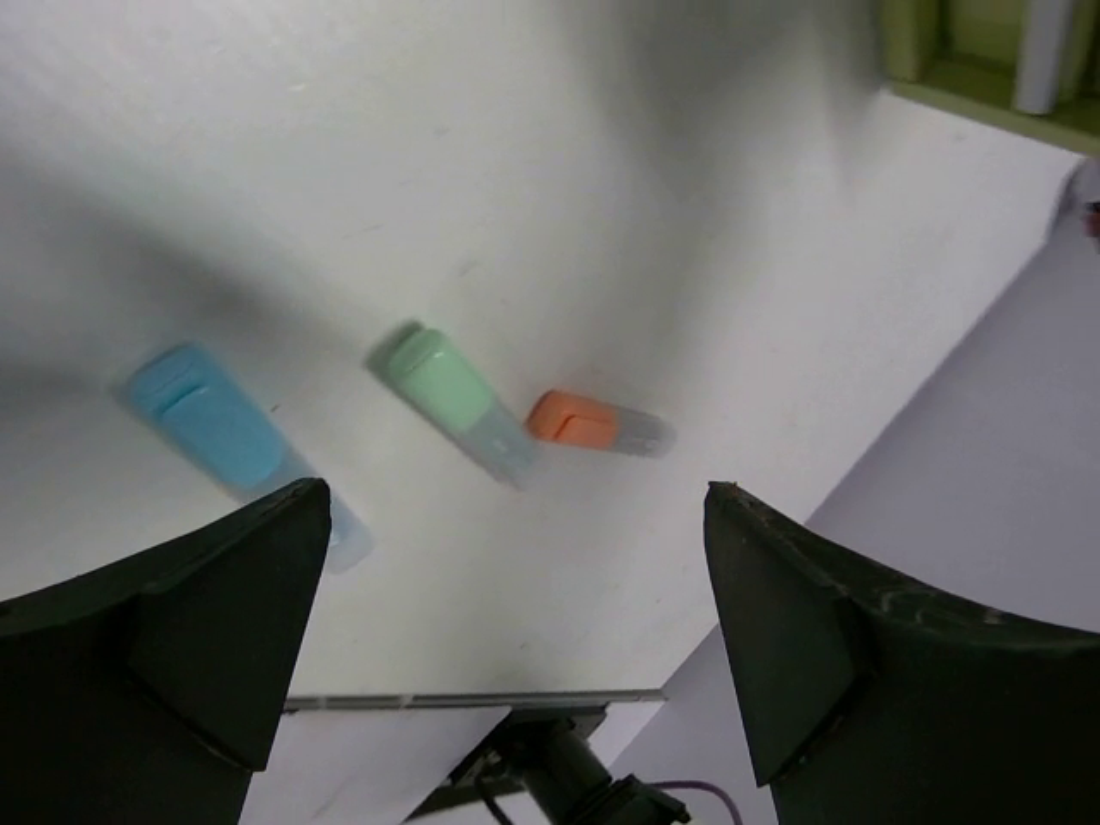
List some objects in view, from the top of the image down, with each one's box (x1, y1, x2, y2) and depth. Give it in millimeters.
1. green box: [880, 0, 1100, 155]; 306 mm
2. orange capped tube: [526, 390, 675, 457]; 299 mm

